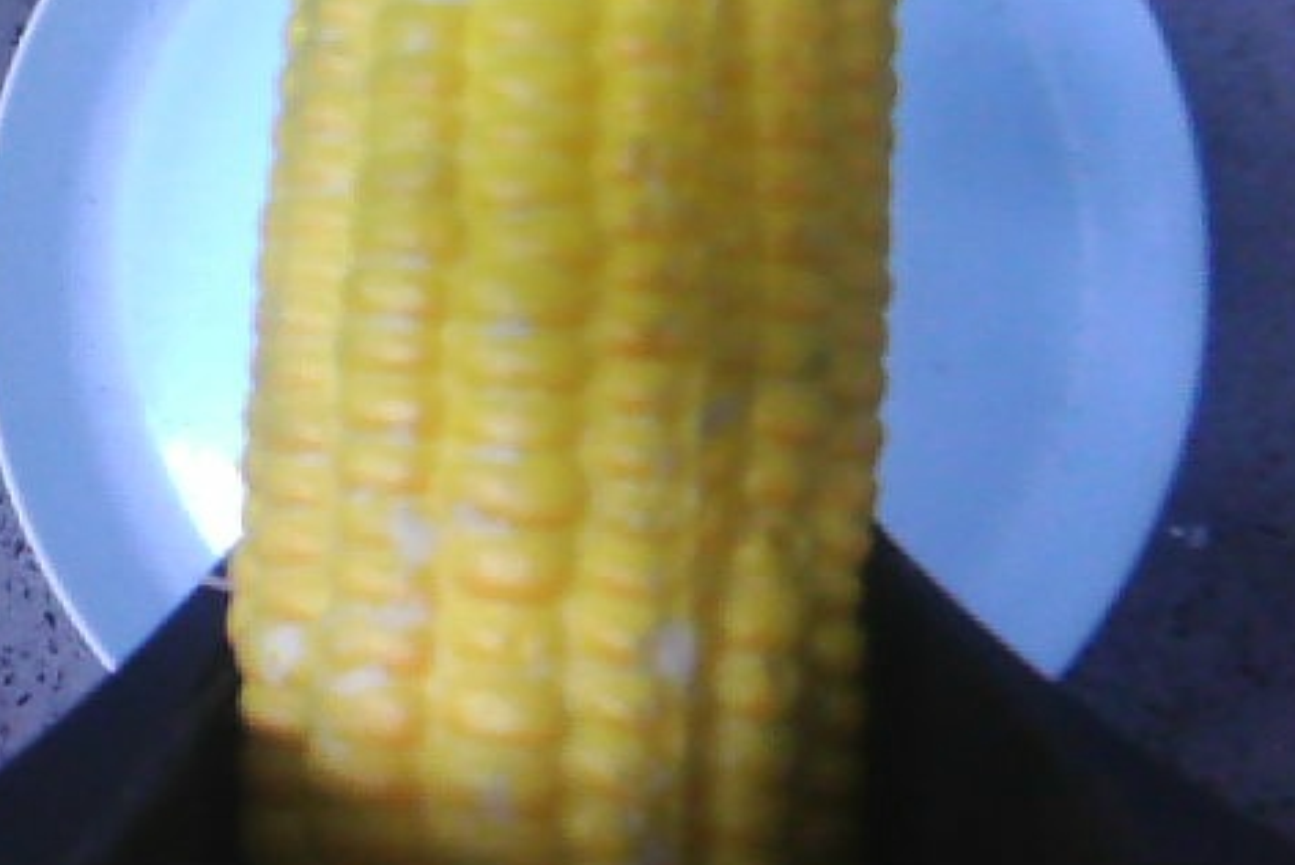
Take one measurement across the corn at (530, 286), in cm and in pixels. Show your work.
Real size ≈ 4.2 cm
Edge pixels: (261, 271), (883, 306)
Size in pixels = √((883 - 261)² + (306 - 271)²) = 623 px
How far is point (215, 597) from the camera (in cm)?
9.5
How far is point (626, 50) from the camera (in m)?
0.083
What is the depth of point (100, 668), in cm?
22.6
